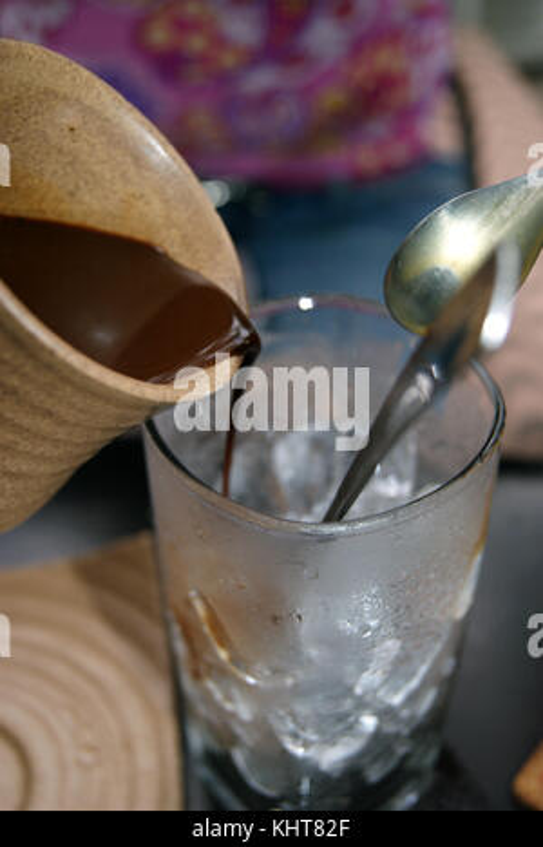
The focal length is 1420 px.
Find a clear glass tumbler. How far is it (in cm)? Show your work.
Pixel: (324, 594)
Opposite edges: (288, 808), (361, 301)
Size in pixels = sqrt((361 - 288)^2 + (808 - 301)^2) = 512 px
Physical size ≈ 13.0 cm
Distance = focal length * physical size / size in pixels = 1420 * 13.0 / 512 = 36.1 cm
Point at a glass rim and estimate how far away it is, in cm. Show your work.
Pixel: (359, 522)
Opposite edges: (181, 475), (504, 409)
Size in pixels = sqrt((504 - 181)^2 + (475 - 409)^2) = 330 px
Physical size ≈ 7.4 cm
Distance = focal length * physical size / size in pixels = 1420 * 7.4 / 330 = 31.8 cm
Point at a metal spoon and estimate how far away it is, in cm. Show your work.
Pixel: (440, 362)
Opposite edges: (324, 522), (516, 247)
Size in pixels = sqrt((516 - 324)^2 + (522 - 247)^2) = 335 px
Physical size ≈ 7.1 cm
Distance = focal length * physical size / size in pixels = 1420 * 7.1 / 335 = 30.1 cm
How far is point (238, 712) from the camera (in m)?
0.37
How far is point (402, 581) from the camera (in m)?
0.34
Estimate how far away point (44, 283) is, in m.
0.37
